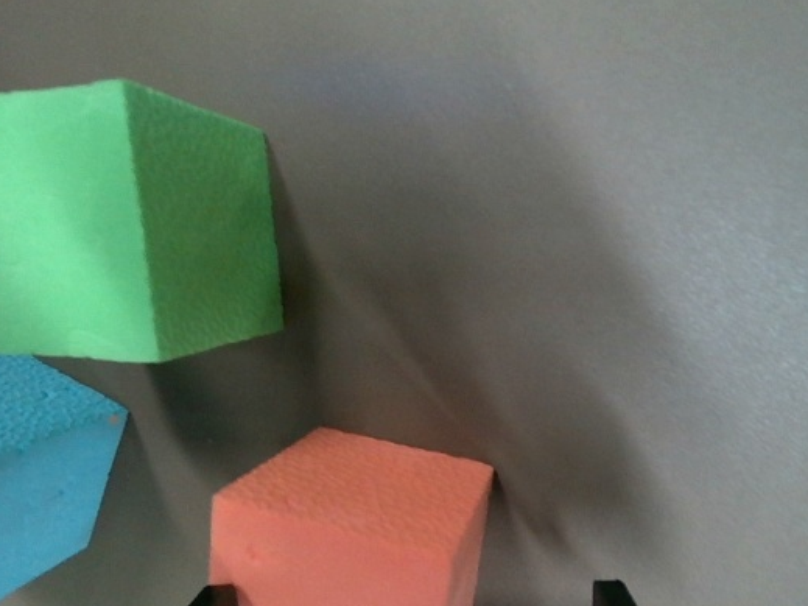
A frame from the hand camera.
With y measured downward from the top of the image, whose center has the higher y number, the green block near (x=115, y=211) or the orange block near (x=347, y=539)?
The orange block.

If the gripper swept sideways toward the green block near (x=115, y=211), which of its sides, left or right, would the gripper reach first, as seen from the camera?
Right.

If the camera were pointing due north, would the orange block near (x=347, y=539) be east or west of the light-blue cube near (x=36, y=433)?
East.

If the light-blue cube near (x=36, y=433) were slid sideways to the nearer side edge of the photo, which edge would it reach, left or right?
Left.

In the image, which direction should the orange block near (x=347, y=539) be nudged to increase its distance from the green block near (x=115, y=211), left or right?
Right.

